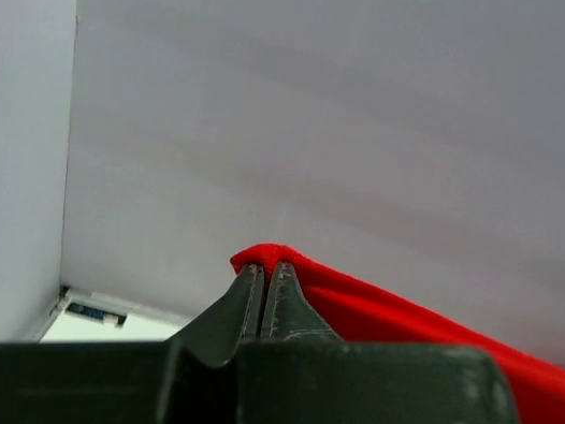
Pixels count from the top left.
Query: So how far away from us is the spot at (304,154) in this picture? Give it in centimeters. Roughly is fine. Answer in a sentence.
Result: The spot at (304,154) lies at roughly 69 centimeters from the camera.
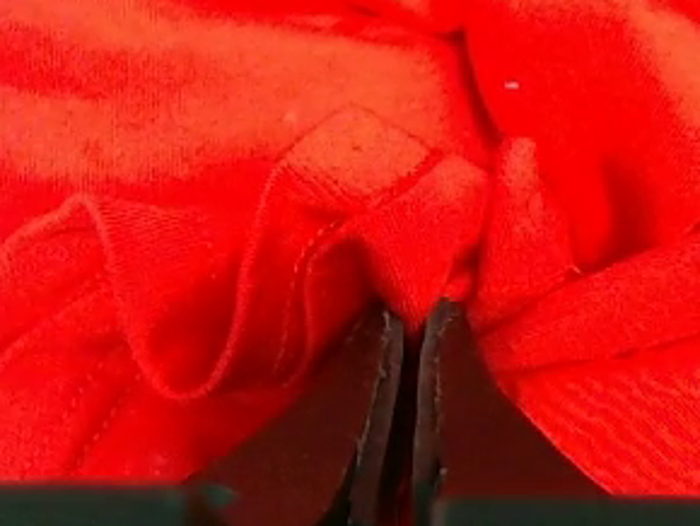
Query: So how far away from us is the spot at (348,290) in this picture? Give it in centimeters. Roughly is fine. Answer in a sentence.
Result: The spot at (348,290) lies at roughly 13 centimeters from the camera.
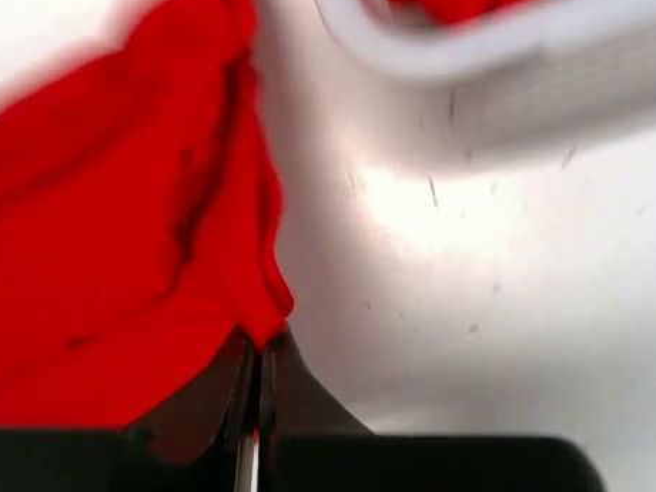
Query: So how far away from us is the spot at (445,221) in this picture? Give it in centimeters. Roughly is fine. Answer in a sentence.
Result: The spot at (445,221) lies at roughly 29 centimeters from the camera.
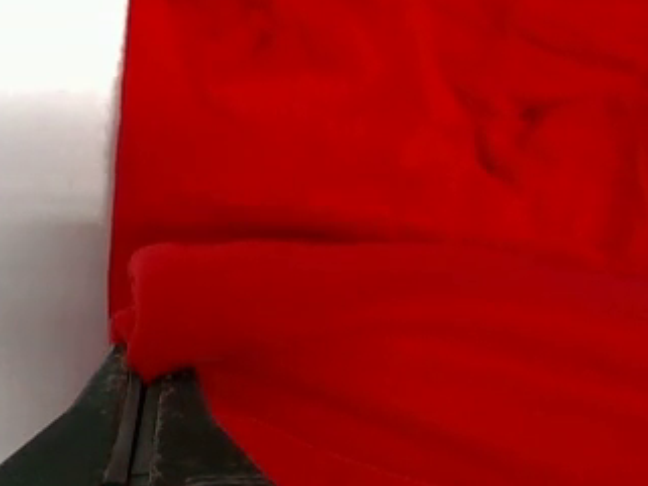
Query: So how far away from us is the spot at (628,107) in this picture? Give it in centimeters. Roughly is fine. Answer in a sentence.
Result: The spot at (628,107) lies at roughly 30 centimeters from the camera.
